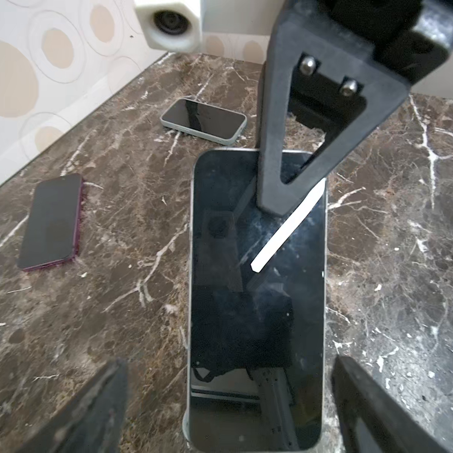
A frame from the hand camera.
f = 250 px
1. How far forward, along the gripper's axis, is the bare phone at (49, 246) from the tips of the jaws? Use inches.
8.9
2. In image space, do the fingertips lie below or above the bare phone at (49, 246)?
below
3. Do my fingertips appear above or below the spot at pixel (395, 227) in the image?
below
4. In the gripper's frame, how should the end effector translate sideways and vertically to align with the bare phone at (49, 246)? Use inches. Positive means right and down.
[-9.2, 3.2]
